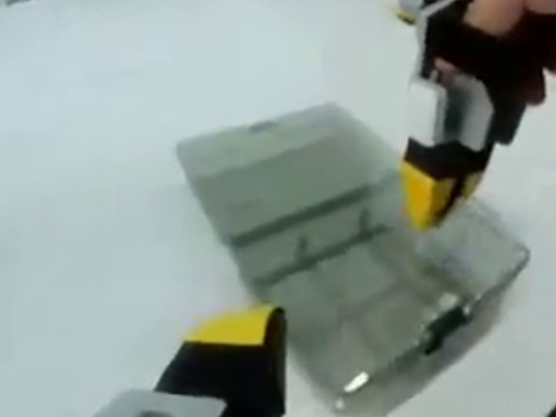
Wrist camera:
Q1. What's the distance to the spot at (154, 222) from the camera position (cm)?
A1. 32.0

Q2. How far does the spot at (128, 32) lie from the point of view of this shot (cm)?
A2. 62.0

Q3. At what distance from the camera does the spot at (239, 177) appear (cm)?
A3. 32.0

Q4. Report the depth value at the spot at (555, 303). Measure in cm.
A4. 24.5

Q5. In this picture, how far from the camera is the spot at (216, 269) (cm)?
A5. 28.8

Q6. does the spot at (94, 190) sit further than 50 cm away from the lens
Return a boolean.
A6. False

